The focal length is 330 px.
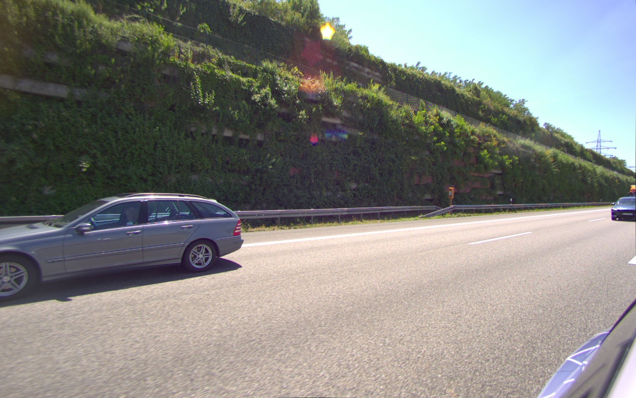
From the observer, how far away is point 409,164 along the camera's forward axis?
87.4 ft

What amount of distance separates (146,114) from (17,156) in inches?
179

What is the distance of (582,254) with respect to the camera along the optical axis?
27.9 ft

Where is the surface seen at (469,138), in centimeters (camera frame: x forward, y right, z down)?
(3397, 1613, -561)

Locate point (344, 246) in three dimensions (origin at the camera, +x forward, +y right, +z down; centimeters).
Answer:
(944, 90, 141)

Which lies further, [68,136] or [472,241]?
[68,136]

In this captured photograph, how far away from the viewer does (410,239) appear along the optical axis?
1084 centimetres

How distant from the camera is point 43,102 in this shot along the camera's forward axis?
1219 cm

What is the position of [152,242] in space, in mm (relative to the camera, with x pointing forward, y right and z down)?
(5652, -2770, 776)

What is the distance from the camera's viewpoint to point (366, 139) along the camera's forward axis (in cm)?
2423

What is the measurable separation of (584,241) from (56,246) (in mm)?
14242

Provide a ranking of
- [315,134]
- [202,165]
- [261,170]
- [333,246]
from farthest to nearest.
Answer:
[315,134] > [261,170] > [202,165] > [333,246]

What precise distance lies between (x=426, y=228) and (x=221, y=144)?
34.4ft

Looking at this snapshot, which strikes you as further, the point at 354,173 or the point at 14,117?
the point at 354,173

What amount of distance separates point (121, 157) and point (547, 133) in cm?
8466

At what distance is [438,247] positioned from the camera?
30.4 ft

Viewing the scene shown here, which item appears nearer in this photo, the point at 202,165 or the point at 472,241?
the point at 472,241

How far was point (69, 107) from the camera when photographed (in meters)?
12.7

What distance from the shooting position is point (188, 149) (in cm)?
1507

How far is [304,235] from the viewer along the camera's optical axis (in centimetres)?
1159

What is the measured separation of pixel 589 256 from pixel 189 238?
375 inches

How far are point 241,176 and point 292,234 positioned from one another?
6077 mm

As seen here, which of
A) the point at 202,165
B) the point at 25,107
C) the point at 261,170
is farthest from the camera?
the point at 261,170
